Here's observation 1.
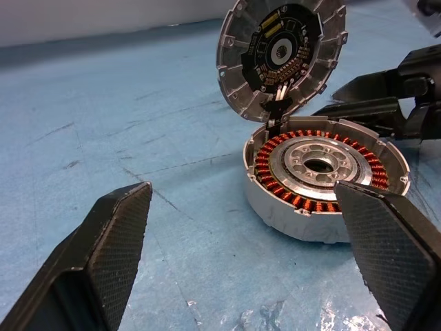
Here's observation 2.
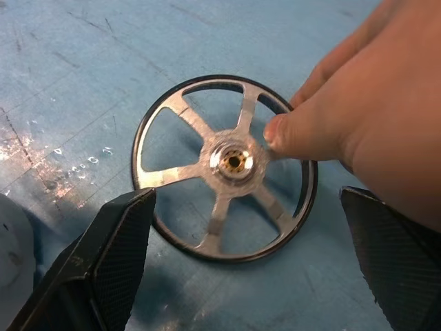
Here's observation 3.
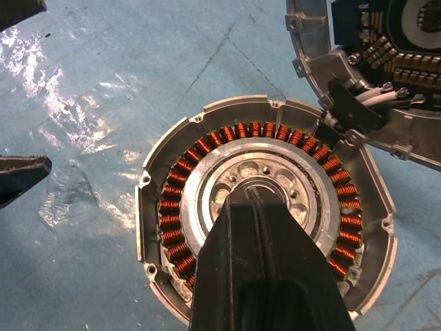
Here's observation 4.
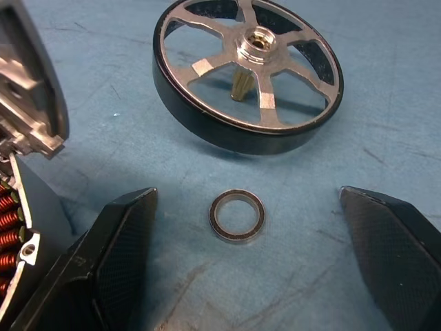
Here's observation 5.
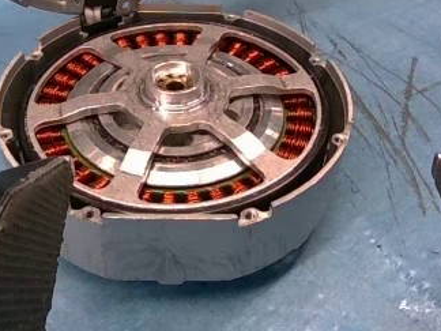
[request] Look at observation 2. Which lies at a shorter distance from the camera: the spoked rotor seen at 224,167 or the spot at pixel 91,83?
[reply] That would be the spoked rotor seen at 224,167.
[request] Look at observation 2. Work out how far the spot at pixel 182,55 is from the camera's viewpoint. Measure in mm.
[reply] Somewhere near 188mm.
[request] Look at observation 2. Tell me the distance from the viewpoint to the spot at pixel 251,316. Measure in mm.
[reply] Close to 121mm.
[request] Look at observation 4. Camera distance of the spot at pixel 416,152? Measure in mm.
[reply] Its depth is about 121mm.
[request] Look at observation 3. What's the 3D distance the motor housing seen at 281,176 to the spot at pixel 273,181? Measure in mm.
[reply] Straight line: 5mm.
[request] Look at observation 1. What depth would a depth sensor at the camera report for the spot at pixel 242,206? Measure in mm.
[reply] Approximately 178mm.
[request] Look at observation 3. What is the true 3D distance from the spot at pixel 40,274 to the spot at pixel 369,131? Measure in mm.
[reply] That's roughly 158mm.
